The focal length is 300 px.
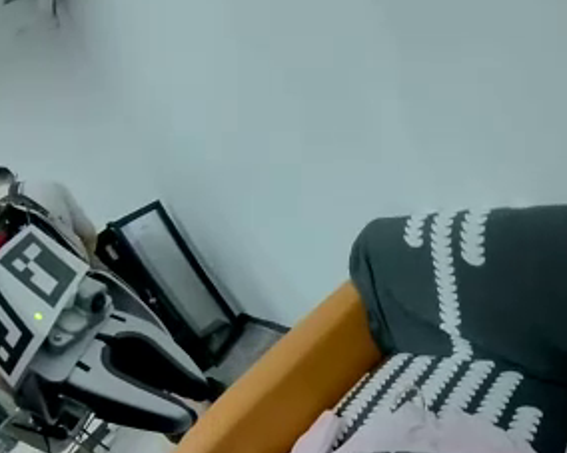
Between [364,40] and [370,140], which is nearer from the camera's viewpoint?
[364,40]

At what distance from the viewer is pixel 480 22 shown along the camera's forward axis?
1.159 ft

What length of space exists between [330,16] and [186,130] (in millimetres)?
832

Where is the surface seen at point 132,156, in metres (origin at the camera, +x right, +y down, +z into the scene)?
(-0.963, -0.454, 2.019)

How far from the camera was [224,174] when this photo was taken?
1164 millimetres

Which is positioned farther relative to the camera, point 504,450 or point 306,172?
point 306,172

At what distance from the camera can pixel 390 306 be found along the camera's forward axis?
60.3cm

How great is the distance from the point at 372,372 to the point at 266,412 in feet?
0.821

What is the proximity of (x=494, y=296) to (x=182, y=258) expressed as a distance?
183.8 centimetres

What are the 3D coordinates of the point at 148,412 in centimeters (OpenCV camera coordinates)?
(-10.9, 12.9, 20.6)

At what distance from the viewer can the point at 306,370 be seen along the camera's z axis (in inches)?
21.73

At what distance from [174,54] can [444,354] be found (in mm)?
1285

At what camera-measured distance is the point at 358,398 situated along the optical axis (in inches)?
21.19

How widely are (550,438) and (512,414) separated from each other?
76 mm

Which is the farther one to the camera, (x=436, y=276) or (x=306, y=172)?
(x=306, y=172)

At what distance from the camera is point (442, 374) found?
0.476m

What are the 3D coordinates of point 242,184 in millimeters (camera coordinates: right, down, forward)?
(-140, -142, 1093)

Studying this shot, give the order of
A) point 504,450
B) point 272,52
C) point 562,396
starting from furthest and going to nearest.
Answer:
point 272,52, point 562,396, point 504,450

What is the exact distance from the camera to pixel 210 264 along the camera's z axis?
73.32 inches

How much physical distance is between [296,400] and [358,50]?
0.669m

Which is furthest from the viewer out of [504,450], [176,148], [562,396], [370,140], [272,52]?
[176,148]

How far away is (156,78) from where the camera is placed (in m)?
1.315

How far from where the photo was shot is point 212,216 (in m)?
1.435
